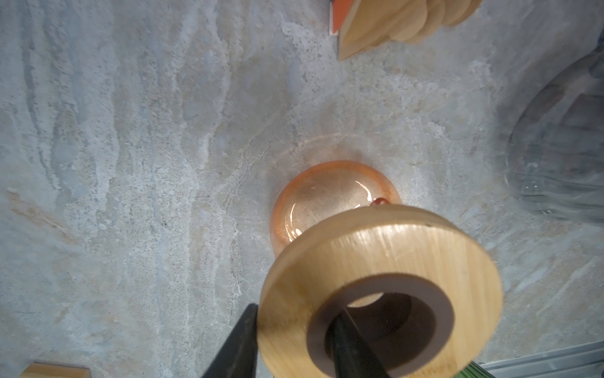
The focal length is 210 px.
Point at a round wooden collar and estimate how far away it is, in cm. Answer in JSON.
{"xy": [391, 249], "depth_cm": 7.1}
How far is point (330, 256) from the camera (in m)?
0.072
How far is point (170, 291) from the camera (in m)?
0.206
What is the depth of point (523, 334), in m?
0.243
